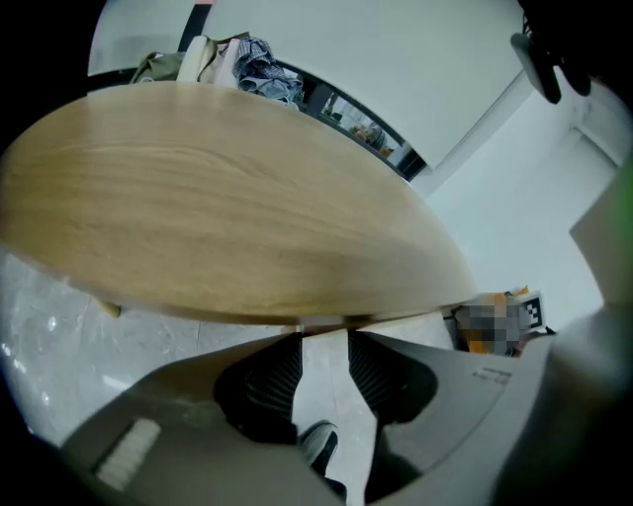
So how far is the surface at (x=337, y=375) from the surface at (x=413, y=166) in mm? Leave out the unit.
1459
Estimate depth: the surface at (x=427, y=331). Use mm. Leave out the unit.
784
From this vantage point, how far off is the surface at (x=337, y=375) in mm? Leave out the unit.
424
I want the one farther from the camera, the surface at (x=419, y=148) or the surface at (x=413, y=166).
surface at (x=413, y=166)
